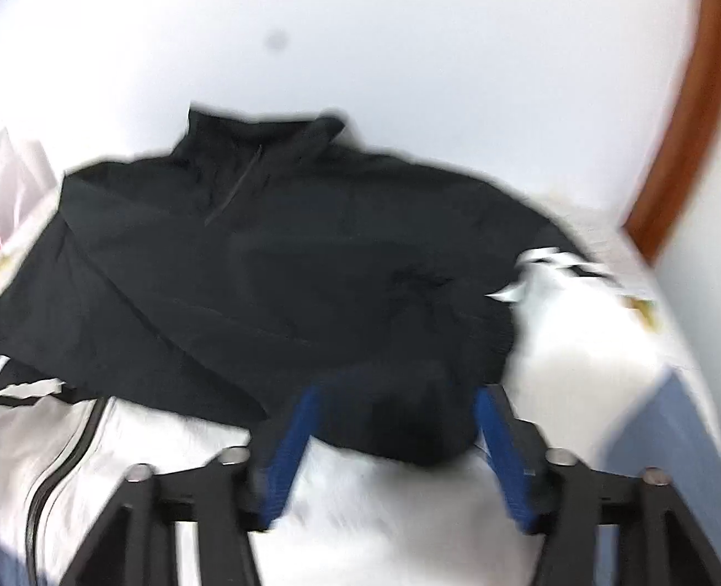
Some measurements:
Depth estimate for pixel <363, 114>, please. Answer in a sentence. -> Pixel <363, 114> sits about 355 millimeters away.
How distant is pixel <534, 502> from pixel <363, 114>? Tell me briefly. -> Close to 390 millimeters.
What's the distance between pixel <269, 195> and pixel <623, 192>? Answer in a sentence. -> They're about 455 millimeters apart.
